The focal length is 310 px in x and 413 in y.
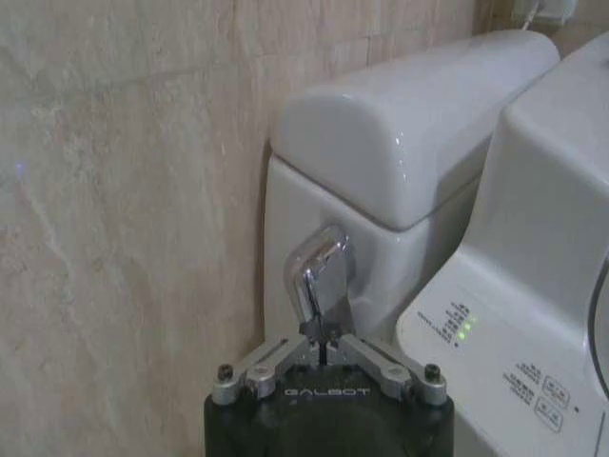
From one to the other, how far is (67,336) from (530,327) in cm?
31.8

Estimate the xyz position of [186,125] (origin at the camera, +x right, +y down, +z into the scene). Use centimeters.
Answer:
(-10.6, -7.1, 26.4)

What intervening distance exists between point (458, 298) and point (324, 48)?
270 millimetres

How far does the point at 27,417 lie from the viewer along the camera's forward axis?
0.229m

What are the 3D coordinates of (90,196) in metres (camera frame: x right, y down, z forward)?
(-0.161, -0.021, 0.226)

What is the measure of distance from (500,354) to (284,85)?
0.270 m

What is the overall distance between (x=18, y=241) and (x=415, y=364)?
0.252m

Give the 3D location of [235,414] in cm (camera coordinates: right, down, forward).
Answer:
(-2.7, 5.0, 11.3)

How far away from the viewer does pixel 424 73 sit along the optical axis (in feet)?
0.922

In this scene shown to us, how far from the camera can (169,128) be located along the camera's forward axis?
0.835 feet

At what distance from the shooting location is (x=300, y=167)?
0.275 meters

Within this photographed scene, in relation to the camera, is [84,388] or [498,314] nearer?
[498,314]

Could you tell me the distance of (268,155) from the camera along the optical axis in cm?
33.6

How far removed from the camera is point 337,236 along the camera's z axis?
245 mm

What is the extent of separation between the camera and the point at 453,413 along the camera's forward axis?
4.52 inches

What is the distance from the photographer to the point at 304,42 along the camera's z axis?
334 millimetres

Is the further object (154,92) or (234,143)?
(234,143)

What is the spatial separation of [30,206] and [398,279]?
0.836ft

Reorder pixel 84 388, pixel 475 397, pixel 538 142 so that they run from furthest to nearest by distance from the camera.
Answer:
pixel 84 388 → pixel 538 142 → pixel 475 397

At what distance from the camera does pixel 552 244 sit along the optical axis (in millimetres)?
173

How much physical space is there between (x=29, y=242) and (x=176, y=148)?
111 mm

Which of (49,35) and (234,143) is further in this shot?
(234,143)

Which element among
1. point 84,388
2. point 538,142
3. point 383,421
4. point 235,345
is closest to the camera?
point 383,421
